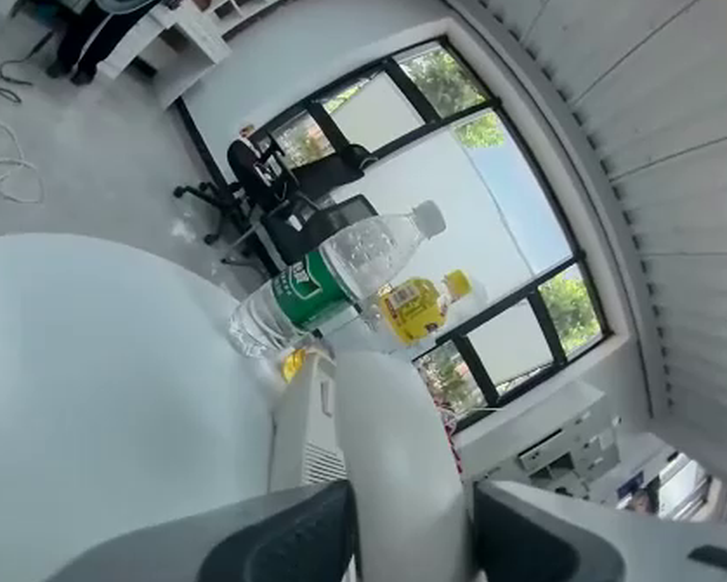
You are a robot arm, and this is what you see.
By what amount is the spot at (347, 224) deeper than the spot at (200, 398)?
About 1.72 m.
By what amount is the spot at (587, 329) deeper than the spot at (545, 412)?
About 0.42 m.
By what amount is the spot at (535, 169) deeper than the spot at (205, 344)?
About 1.98 m.
